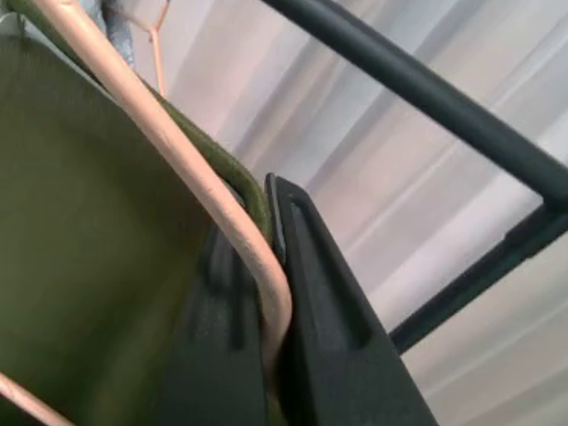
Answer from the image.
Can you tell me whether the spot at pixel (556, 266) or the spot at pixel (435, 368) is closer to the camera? spot at pixel (556, 266)
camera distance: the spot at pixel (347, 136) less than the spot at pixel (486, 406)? yes
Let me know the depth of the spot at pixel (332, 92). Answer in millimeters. 957
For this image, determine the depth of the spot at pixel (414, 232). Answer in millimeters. 1134
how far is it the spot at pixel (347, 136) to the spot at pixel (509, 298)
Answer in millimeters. 532
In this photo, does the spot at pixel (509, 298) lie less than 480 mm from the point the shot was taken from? no
